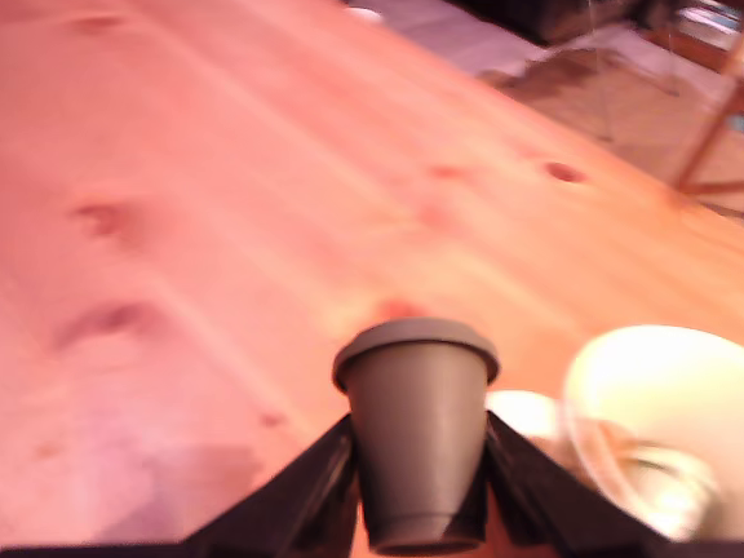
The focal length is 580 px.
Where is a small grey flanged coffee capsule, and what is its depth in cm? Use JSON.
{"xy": [416, 432], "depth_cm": 10.7}
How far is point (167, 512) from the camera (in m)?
0.20
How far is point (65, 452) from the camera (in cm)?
21.3
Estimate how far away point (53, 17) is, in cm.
42.4
